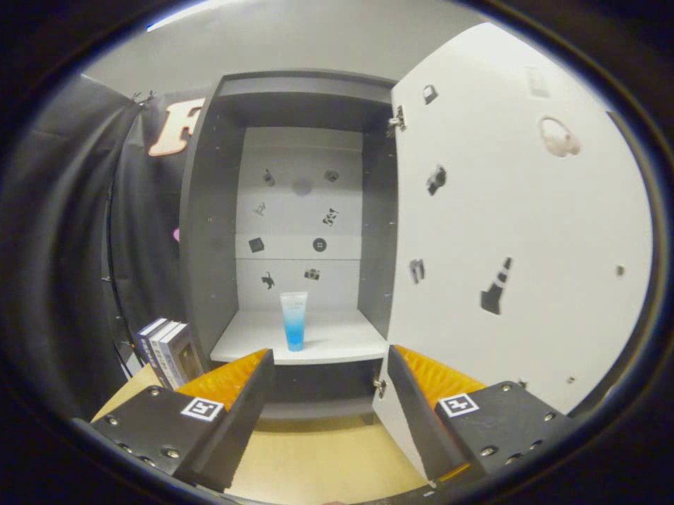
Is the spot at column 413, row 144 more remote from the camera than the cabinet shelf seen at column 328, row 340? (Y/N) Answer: N
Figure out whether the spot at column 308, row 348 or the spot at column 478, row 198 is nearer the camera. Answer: The spot at column 478, row 198 is in front.
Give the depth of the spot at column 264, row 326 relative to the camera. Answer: The spot at column 264, row 326 sits about 51.0 cm away.
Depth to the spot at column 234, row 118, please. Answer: Around 43.6 cm.
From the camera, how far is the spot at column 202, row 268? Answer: Close to 35.2 cm.
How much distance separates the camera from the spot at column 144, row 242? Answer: Its depth is about 62.1 cm.
